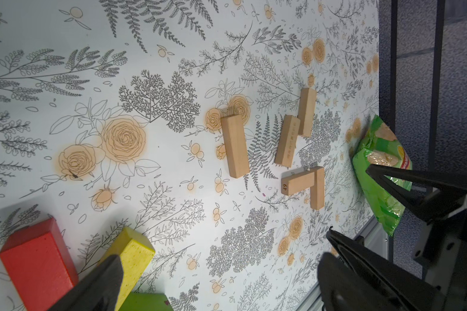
[request] you're the gripper. is the red block at column 35, row 256 less than 0.3 m from your fingertips? Answer yes or no.
[reply] yes
[request] Tell me the sideways distance I'd have to cover to line up with the yellow block at column 131, row 245.
[reply] 0.076 m to the left
[request] How far does the hand need to go straight ahead to be even with the yellow block at column 131, row 245?
[reply] ~0.061 m
[request] how far sideways is the tan block at column 233, row 126 from the tool tip
[reply] 0.020 m to the right
[request] How far away along the pointing direction is the tan block at column 233, row 126 from the gripper fingertips?
[reply] ~0.173 m
